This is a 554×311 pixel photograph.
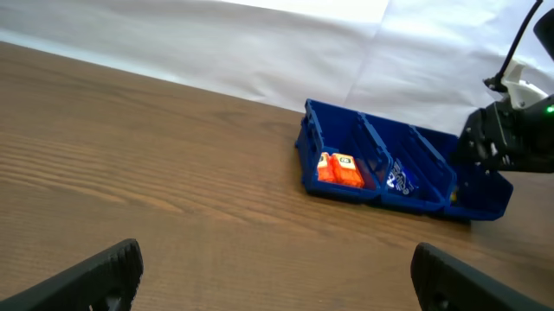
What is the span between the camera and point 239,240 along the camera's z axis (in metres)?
0.30

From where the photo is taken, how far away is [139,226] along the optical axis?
0.933 ft

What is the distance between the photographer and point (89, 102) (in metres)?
0.45

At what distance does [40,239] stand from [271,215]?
22.7 centimetres

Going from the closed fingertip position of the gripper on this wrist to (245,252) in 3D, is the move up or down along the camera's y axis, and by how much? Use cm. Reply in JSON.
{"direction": "down", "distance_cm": 6.4}

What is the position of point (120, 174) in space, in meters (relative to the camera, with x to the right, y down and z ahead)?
(-0.181, 0.022, 0.336)

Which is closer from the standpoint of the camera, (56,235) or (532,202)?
(56,235)

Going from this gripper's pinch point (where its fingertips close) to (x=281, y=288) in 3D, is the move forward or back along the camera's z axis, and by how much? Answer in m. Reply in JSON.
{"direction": "forward", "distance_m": 0.170}

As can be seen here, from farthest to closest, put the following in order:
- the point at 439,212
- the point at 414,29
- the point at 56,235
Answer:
the point at 414,29
the point at 439,212
the point at 56,235

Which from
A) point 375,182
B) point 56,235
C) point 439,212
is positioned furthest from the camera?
point 439,212

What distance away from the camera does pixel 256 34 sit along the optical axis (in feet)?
1.77

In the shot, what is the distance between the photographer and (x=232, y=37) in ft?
1.79

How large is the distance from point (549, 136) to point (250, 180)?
344mm

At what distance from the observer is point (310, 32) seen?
532mm

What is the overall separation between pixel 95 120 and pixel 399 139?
502mm

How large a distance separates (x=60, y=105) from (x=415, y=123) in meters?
0.69

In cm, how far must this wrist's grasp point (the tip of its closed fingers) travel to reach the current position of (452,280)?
5.3

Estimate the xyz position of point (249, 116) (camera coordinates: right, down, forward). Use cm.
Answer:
(-4.2, -7.9, 55.2)

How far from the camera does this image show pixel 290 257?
30.0 centimetres

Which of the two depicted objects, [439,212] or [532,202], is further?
[532,202]

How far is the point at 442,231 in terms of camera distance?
403 millimetres

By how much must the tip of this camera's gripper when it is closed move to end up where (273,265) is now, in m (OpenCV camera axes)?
(0.003, 0.076, 0.190)

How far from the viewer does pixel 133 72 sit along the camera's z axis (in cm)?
58.3

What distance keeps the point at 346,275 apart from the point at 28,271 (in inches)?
11.35

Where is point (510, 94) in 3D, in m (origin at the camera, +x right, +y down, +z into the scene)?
(0.305, -0.079, 0.355)

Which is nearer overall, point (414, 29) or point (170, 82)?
point (414, 29)

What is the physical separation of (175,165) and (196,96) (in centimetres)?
23.4
